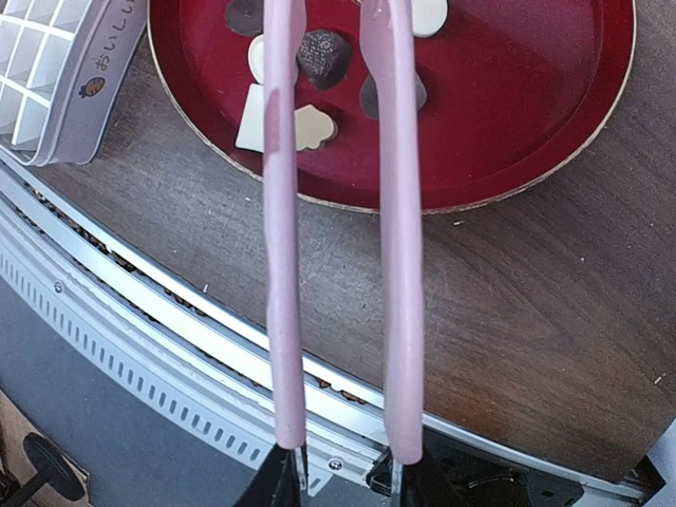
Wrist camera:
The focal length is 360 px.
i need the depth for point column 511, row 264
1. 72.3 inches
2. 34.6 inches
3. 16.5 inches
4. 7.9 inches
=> 4.
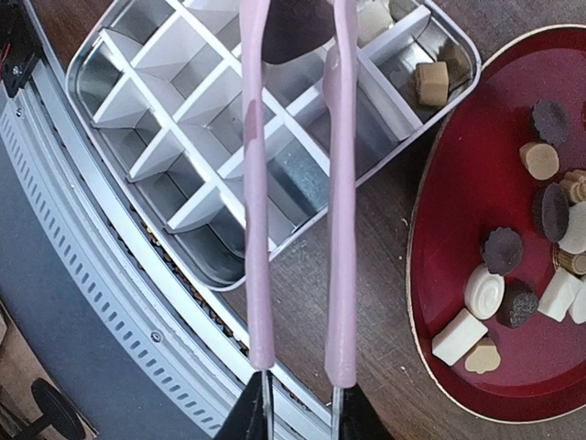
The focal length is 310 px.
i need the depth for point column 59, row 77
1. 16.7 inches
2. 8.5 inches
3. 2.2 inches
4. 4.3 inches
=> 2.
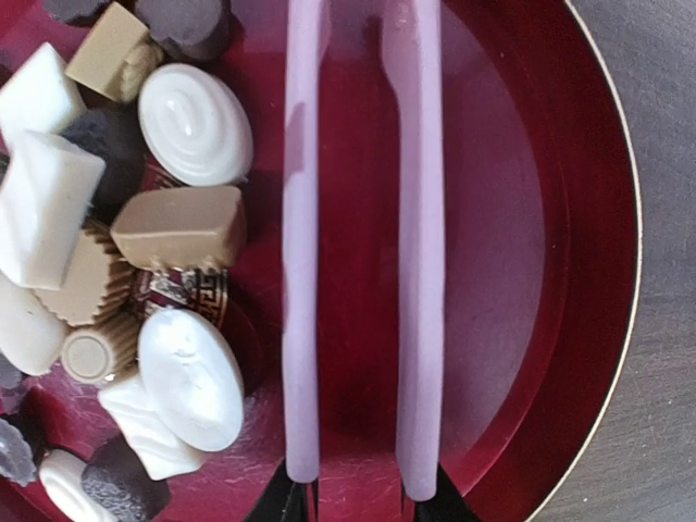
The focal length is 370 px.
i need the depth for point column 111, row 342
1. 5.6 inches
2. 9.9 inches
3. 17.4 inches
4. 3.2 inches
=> 4.
